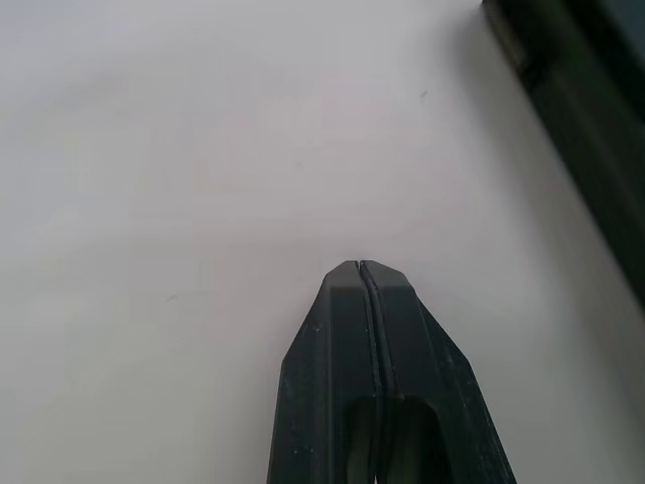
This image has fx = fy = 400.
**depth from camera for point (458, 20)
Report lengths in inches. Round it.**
Roughly 5 in from the viewpoint.

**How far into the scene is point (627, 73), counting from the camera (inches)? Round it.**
3 in or so.

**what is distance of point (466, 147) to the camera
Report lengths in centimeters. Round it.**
Point (466, 147) sits about 11 cm away.

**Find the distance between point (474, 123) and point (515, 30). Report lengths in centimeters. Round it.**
Estimated: 3 cm.

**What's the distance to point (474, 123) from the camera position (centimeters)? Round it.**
11 cm from the camera.

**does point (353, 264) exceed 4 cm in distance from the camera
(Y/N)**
Y.

